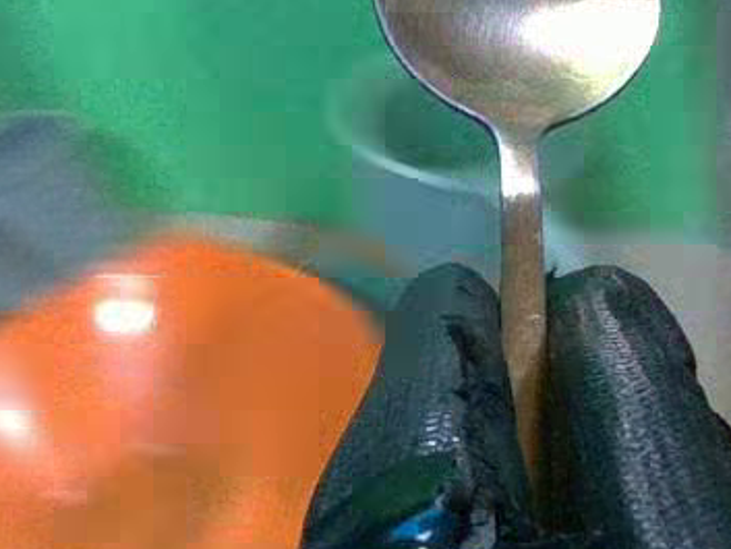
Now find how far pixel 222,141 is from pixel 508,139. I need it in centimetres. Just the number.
31.5
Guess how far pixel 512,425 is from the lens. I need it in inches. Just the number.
2.8
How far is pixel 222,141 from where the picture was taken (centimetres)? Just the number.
41.7
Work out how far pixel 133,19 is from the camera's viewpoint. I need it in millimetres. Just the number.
395
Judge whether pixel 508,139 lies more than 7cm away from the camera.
yes
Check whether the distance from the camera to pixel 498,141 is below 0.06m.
no
